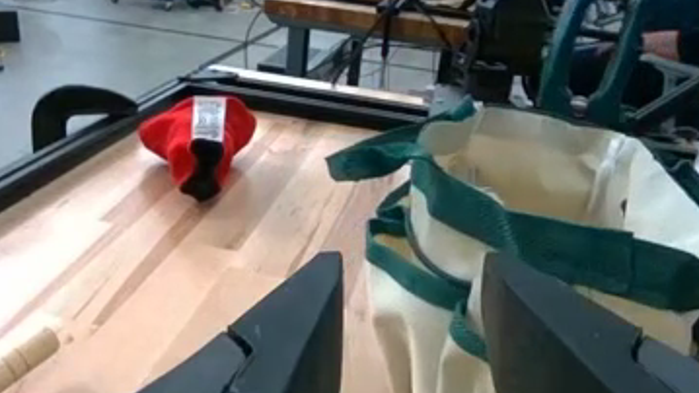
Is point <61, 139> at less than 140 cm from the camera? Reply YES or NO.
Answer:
YES.
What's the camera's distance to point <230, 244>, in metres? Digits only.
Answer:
0.486
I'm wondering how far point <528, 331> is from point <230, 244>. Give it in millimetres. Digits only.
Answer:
419
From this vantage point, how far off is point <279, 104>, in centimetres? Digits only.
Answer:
80.6
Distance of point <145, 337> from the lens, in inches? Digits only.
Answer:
14.9
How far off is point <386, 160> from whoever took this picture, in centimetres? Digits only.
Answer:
25.2
